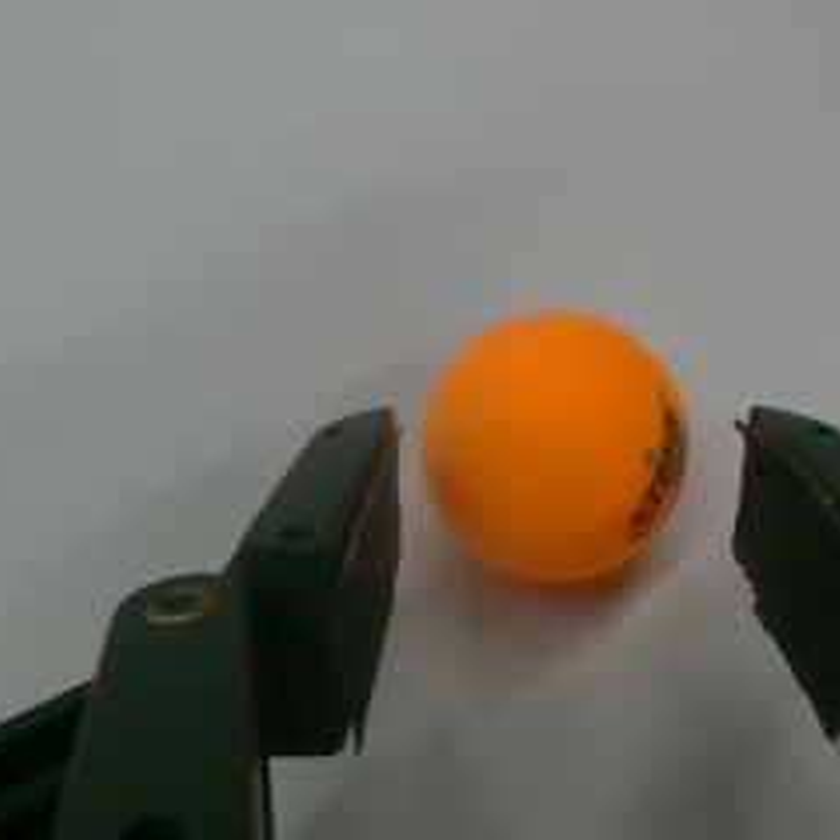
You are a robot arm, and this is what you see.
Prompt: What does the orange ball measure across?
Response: 1.3 inches

